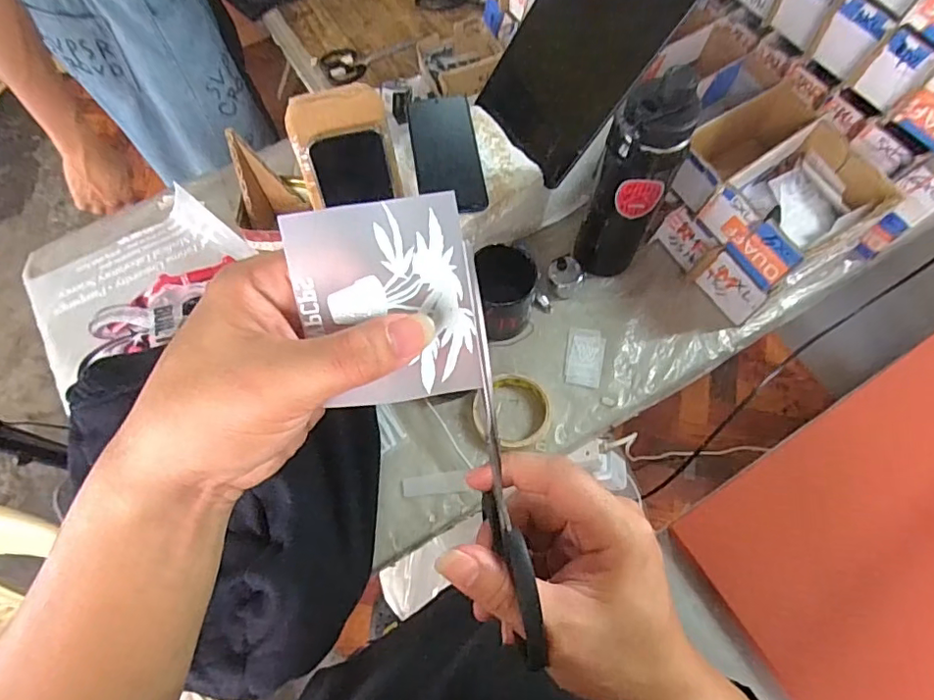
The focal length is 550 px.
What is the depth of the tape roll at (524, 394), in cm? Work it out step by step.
Edges: (472, 412), (550, 412)
Real size ≈ 9.3 cm
Size in pixels = 550 - 472 = 78 px
Distance = focal length · real size / size in pixels = 550 · 9.3 / 78 = 65.6 cm
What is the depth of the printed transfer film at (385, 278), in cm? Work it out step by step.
Edges: (368, 202), (400, 402)
Real size ≈ 8.1 cm
Size in pixels = √((400 - 368)² + (402 - 202)²) = 203 px
Distance = focal length · real size / size in pixels = 550 · 8.1 / 203 = 21.9 cm
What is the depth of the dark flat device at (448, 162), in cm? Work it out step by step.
Edges: (444, 96), (462, 213)
Real size ≈ 14.4 cm
Size in pixels = √((462 - 444)² + (213 - 96)²) = 118 px
Distance = focal length · real size / size in pixels = 550 · 14.4 / 118 = 67.1 cm
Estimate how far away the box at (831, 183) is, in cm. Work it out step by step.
Edges: (727, 245), (861, 153)
Real size ≈ 18.8 cm
Size in pixels = √((861 - 727)² + (245 - 153)²) = 163 px
Distance = focal length · real size / size in pixels = 550 · 18.8 / 163 = 63.4 cm
